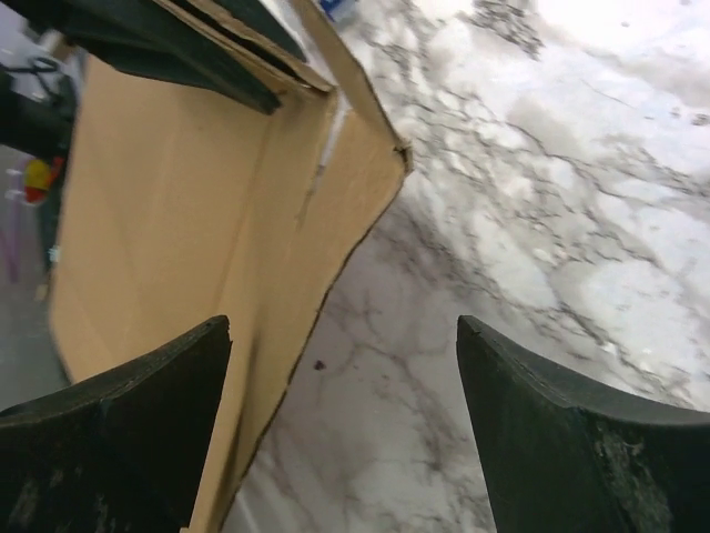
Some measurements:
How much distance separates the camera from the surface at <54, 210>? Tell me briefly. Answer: It's about 52.6 cm away.
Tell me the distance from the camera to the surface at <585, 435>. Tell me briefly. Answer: Roughly 6.5 cm.
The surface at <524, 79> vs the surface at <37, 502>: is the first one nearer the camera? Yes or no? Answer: No.
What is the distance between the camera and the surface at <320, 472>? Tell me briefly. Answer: I'd estimate 30.2 cm.
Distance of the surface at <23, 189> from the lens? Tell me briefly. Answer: Depth: 57.1 cm.
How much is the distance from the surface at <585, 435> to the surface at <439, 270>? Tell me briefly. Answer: Best guess: 22.6 cm.
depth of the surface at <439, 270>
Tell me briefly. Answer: Somewhere near 28.9 cm.
